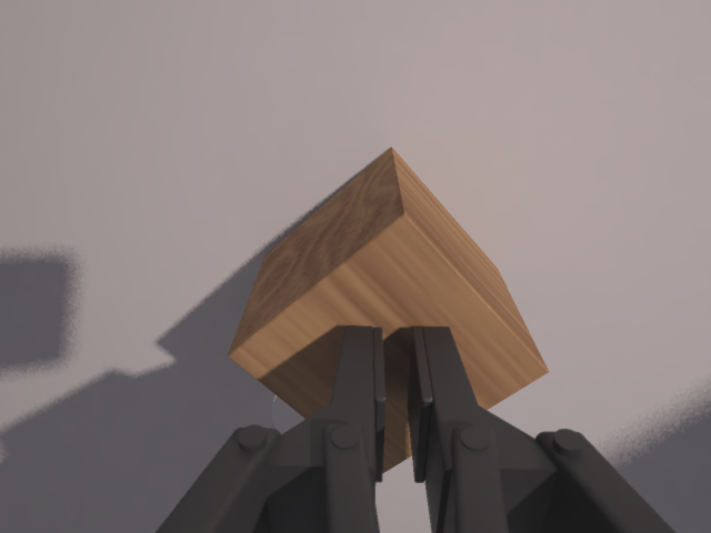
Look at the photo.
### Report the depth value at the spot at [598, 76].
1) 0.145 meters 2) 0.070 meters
1

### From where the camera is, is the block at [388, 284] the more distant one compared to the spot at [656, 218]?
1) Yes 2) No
2

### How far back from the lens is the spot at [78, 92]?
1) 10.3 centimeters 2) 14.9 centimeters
2

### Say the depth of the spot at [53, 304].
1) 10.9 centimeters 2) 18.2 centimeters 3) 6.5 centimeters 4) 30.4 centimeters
2

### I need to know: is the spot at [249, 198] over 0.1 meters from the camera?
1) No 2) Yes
2

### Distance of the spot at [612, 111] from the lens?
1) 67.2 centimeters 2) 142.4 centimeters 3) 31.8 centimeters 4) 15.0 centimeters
4

